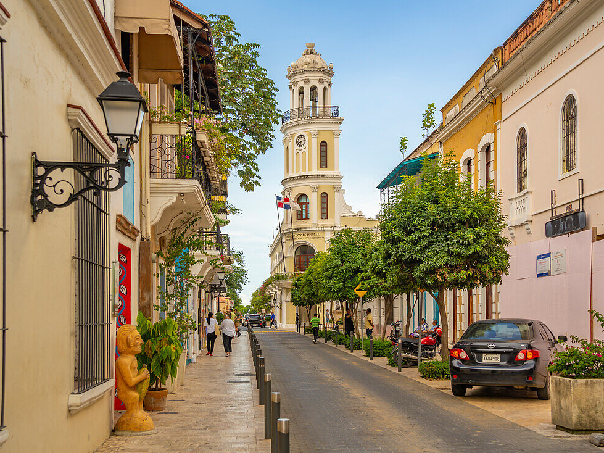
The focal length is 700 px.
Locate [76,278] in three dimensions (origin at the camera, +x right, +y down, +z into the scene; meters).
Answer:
(-2.45, 0.56, 7.59)

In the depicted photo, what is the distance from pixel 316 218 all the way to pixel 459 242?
2096 inches

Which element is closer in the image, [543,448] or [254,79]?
[543,448]

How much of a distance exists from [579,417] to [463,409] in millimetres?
2839

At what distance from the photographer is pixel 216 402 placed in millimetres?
13237

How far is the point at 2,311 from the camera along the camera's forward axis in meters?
5.06

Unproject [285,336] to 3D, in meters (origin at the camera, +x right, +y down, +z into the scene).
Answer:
(-1.18, 8.05, 51.64)

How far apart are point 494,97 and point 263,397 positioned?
53.7 feet

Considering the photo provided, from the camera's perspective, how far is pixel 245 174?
23789 mm

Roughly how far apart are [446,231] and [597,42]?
19.2 feet

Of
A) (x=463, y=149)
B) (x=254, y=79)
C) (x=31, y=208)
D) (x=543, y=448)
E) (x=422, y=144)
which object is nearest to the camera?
(x=31, y=208)

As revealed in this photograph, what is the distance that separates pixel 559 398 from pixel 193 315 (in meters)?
20.4

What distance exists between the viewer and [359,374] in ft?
62.6

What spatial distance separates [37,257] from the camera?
240 inches

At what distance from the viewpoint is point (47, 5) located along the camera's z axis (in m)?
6.24

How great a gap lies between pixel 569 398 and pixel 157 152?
9.45 metres

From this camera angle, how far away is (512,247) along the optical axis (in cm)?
2258

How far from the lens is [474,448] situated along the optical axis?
8.87 metres

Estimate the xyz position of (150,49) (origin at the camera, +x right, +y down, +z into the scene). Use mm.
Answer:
(-2563, -3007, 11880)

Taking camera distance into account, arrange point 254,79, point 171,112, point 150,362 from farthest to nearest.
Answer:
point 254,79 > point 171,112 > point 150,362

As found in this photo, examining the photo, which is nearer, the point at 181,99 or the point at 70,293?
the point at 70,293

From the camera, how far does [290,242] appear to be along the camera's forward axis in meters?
73.2

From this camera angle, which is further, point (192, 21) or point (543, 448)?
point (192, 21)
